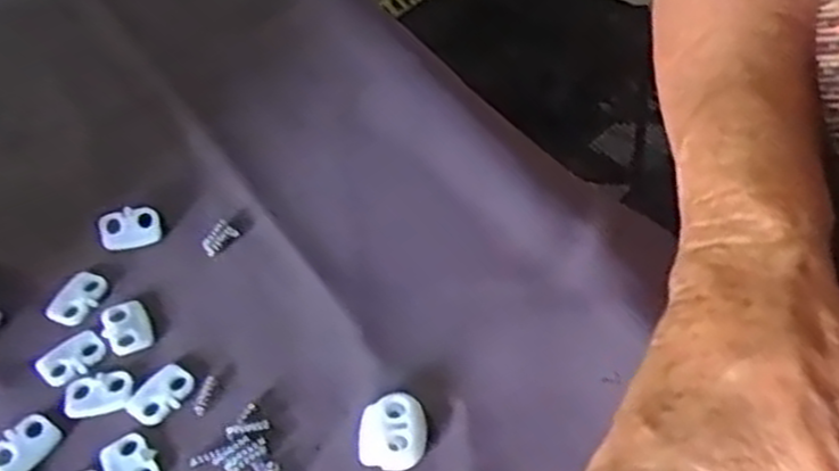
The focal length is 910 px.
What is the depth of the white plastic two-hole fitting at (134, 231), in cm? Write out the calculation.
Edge pixels: (97, 228), (163, 228)
Actual size ~ 2.2 cm
Size in the image = 163 - 97 = 66 px
Depth = focal length * actual size / size in the image = 910 * 2.2 / 66 = 30.3 cm
